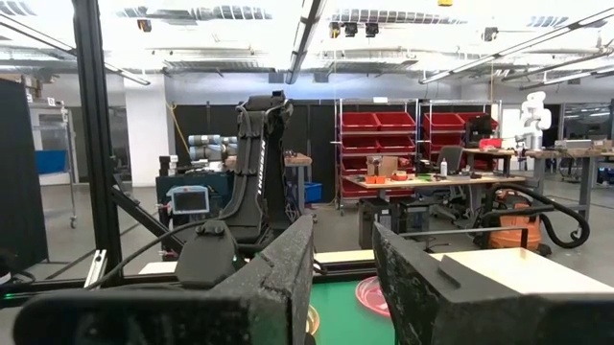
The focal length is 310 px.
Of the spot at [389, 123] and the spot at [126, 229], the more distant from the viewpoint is the spot at [389, 123].
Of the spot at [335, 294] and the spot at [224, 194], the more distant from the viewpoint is the spot at [224, 194].
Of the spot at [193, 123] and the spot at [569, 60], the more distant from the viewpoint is the spot at [569, 60].
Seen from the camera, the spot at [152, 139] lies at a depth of 5.00 m.
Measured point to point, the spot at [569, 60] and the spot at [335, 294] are 6.06 m apart.
